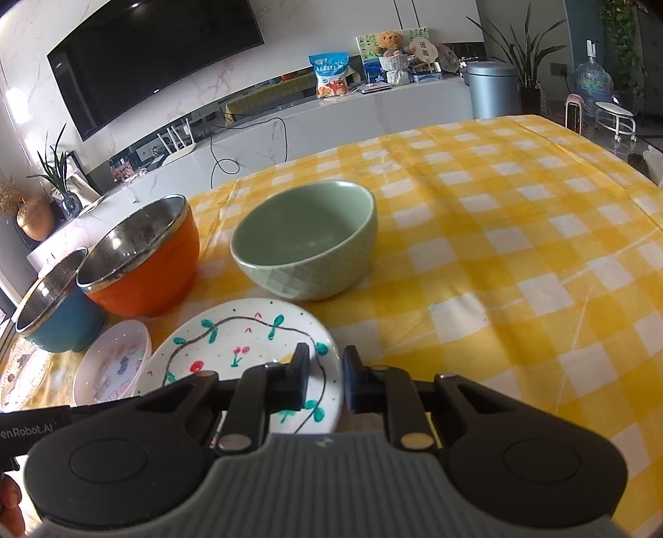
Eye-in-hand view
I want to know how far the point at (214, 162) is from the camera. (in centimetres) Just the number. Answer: 138.1
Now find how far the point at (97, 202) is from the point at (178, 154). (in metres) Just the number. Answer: 0.622
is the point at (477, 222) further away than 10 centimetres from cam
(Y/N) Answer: Y
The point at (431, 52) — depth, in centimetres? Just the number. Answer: 121.6
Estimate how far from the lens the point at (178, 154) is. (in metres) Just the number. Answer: 1.408
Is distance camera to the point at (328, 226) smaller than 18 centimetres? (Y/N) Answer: N
